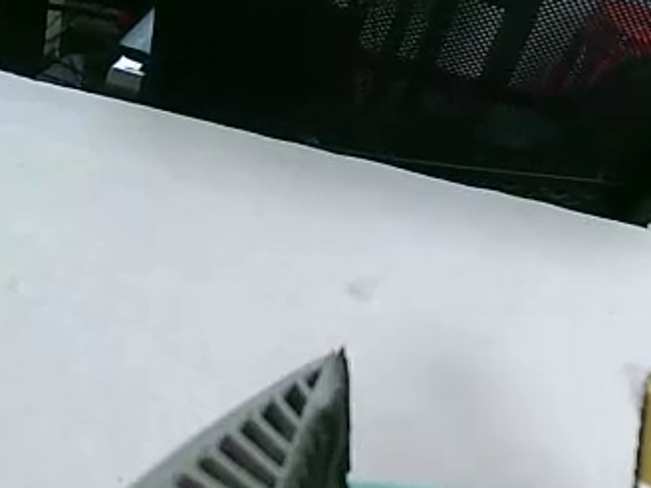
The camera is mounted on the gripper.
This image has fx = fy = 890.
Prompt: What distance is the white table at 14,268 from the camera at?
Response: Close to 15.3 in.

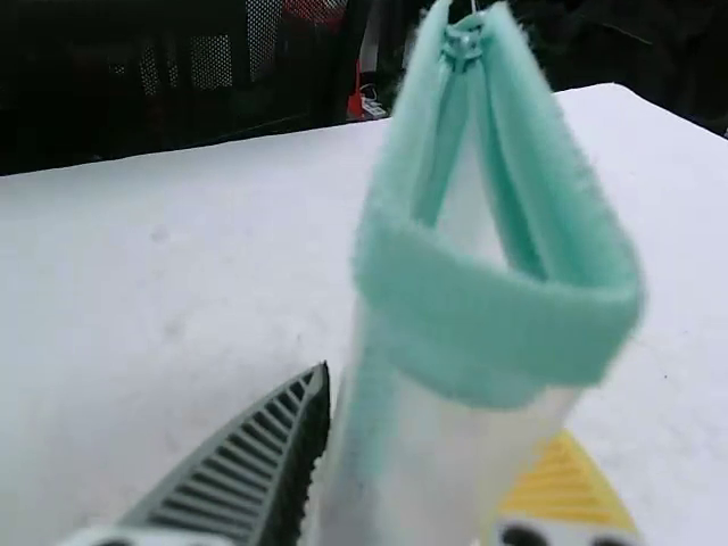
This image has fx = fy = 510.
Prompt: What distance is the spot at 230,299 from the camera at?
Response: Close to 13.0 in.

